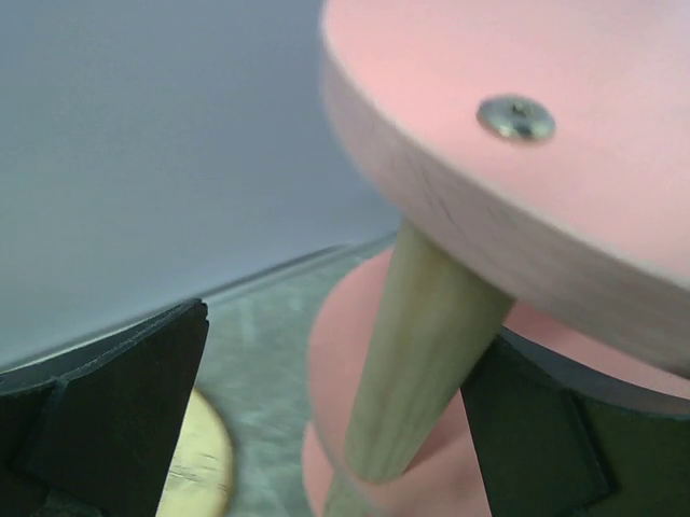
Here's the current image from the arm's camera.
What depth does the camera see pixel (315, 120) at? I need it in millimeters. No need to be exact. 378 mm
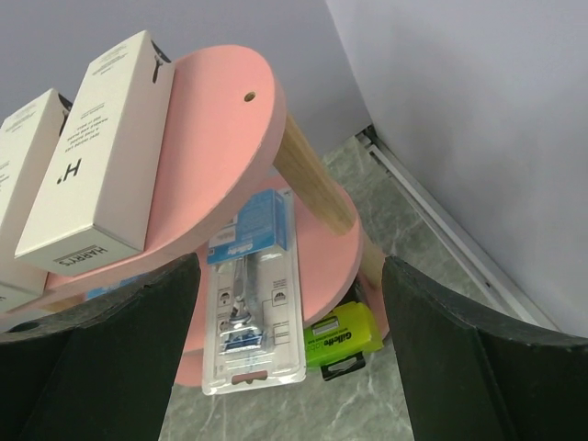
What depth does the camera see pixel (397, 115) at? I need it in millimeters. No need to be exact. 492 mm
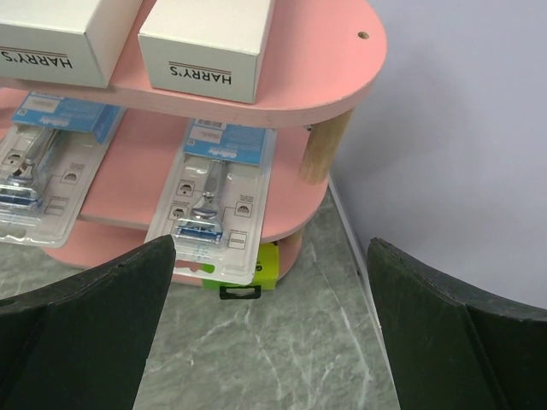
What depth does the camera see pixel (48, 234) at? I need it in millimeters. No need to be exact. 299 mm
